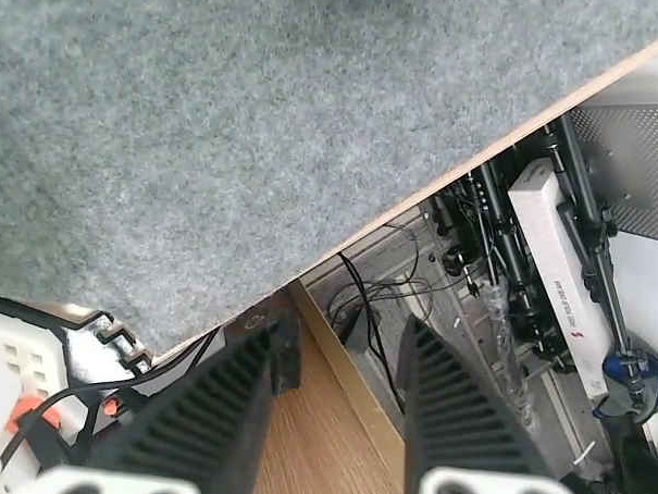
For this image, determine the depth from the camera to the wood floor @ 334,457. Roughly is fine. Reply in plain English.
31 cm.
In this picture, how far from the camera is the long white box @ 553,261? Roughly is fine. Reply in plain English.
Its depth is about 108 cm.
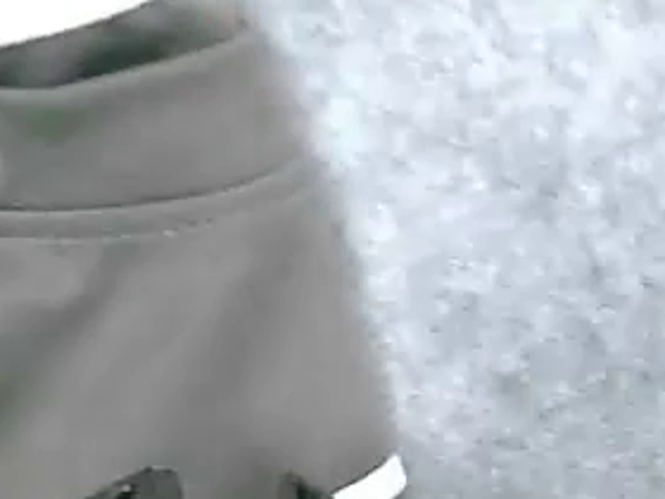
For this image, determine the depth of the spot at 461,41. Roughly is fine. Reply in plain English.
17 cm.
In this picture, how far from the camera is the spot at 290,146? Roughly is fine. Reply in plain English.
Its depth is about 16 cm.
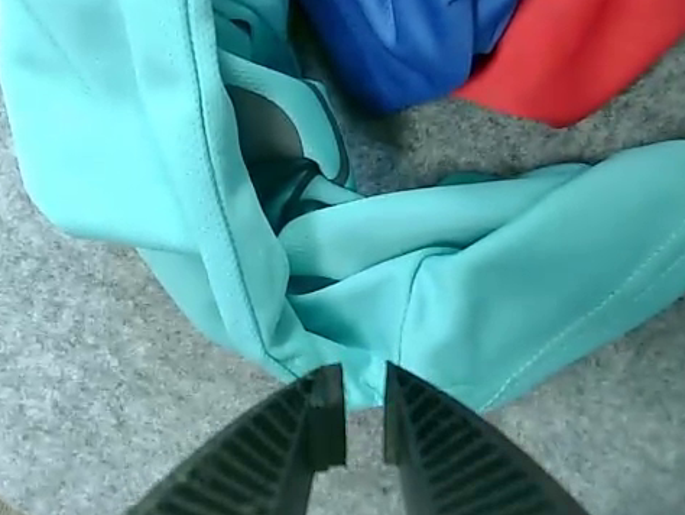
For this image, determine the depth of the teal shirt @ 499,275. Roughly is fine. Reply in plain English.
18 cm.
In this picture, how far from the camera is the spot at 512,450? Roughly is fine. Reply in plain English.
Its depth is about 11 cm.
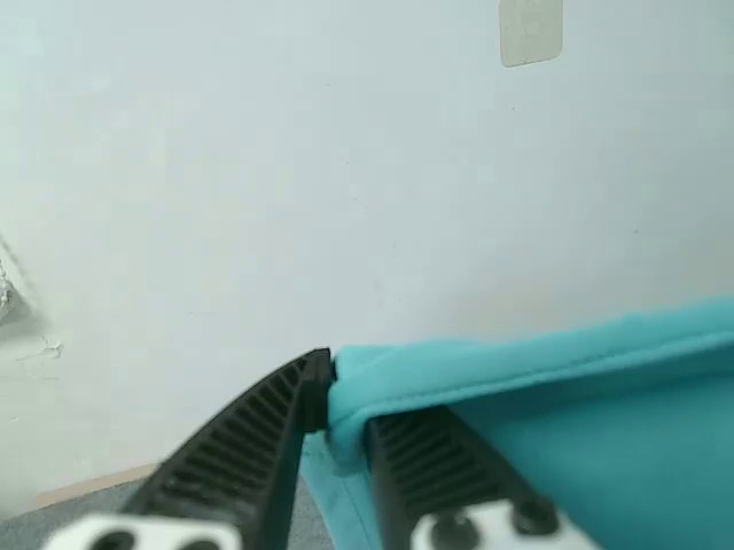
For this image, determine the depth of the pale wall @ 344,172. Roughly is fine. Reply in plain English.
51 cm.
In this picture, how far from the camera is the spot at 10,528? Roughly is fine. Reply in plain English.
Its depth is about 61 cm.
